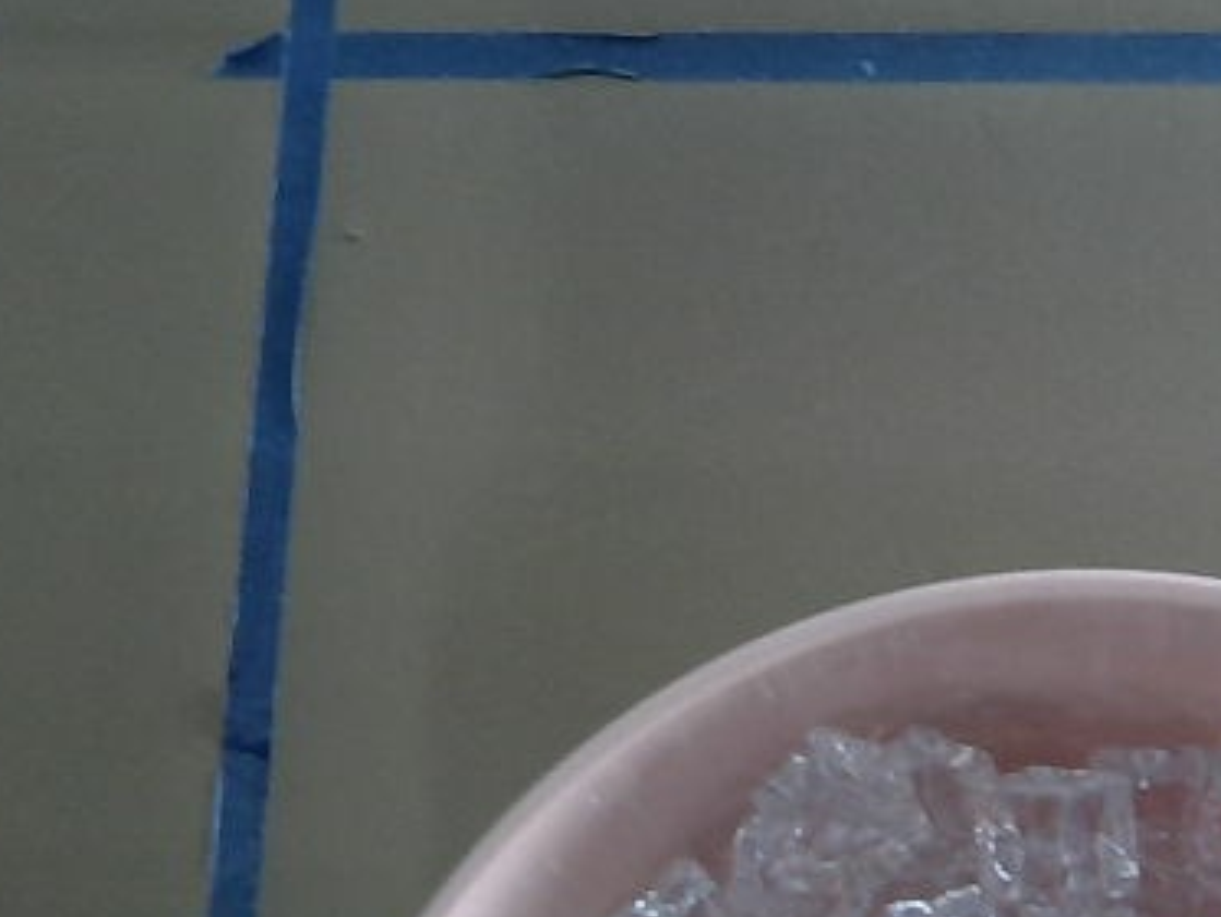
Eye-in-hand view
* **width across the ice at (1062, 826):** 0.024 metres.
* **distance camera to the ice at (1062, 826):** 0.236 metres.
